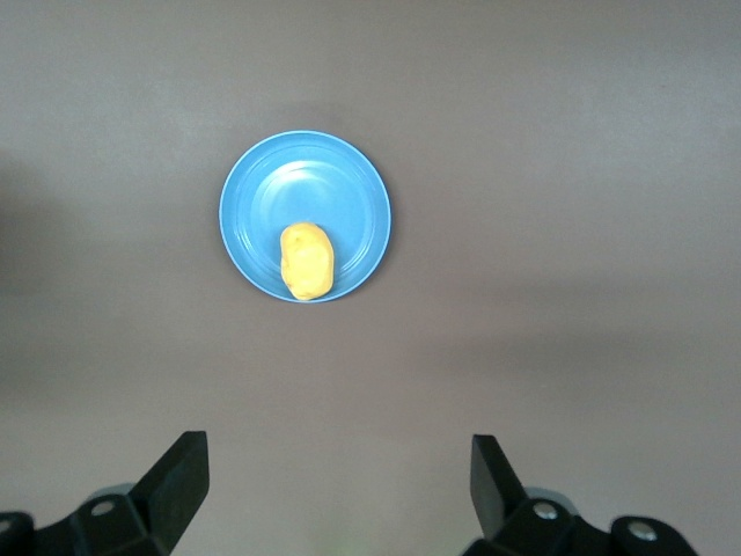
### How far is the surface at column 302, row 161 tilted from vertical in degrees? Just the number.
81

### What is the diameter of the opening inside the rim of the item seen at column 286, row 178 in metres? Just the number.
0.19

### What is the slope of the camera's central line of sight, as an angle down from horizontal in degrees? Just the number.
79

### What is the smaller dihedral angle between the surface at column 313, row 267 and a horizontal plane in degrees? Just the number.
14

